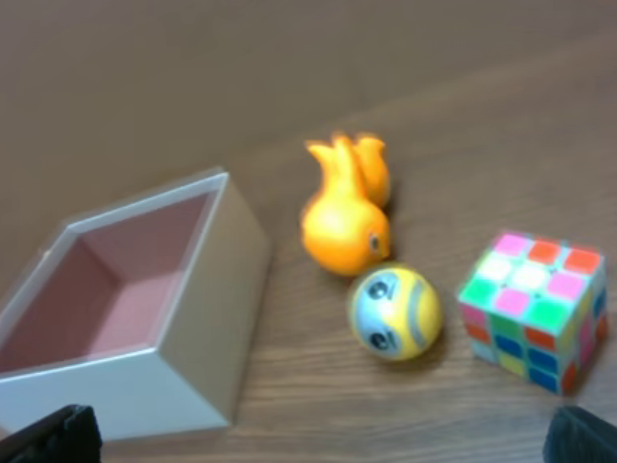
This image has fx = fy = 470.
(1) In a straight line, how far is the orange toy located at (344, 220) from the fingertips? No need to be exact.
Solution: Roughly 0.27 m
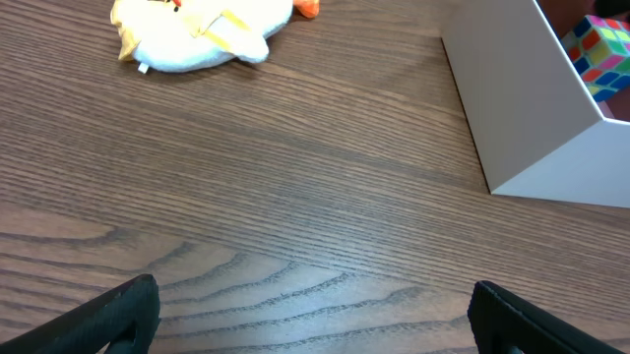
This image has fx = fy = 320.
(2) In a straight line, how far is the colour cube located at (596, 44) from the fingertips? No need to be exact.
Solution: Roughly 0.37 m
